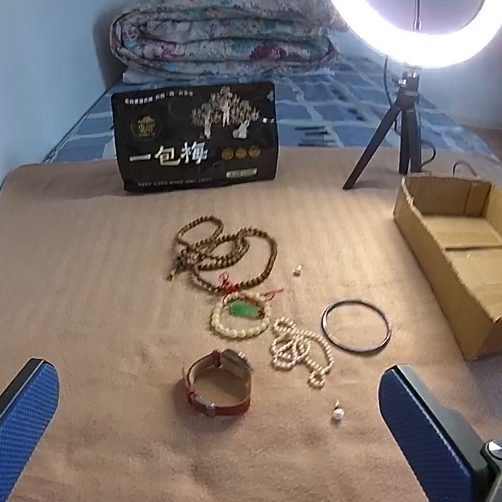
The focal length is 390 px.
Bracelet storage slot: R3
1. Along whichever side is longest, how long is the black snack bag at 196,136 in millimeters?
235
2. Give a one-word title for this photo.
Accessories
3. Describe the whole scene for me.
Several pieces of jewelry and a watch are spread out on a tan cloth, with an open cardboard box to the right. Behind them are a black package with Chinese writing, a lit ring light on a tripod and a folded floral blanket. Two blue gripper fingers reach in from the lower corners.
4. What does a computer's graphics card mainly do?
Renders images for the display
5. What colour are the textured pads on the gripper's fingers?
The pads on the gripper's fingers are blue.
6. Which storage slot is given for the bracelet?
The bracelet's storage slot is R3.
